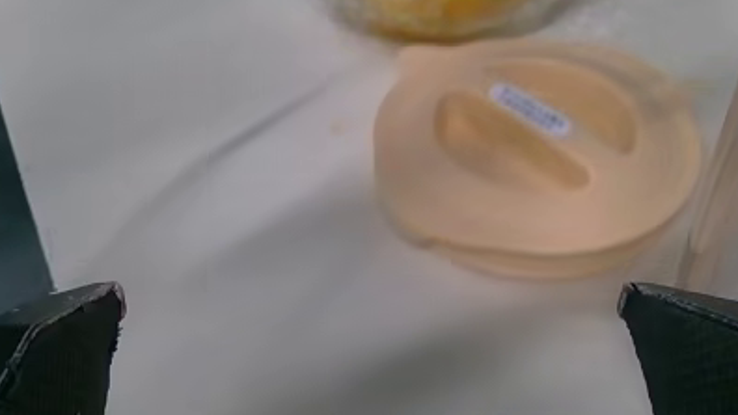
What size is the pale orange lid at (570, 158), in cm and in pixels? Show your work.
Real span ≈ 13.1 cm
Opposite edges: (375, 158), (699, 158)
Span in the image = 699 - 375 = 324 px
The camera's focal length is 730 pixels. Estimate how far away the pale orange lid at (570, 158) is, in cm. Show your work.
Distance from the camera = focal length × real span / span in the image = 730 × 13.1 / 324 = 29.5 cm
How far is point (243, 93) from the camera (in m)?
0.358
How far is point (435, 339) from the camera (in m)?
0.261
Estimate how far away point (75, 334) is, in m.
0.082
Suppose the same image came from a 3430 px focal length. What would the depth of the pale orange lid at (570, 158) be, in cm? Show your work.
Distance from the camera = focal length × real span / span in the image = 3430 × 13.1 / 324 = 138.7 cm
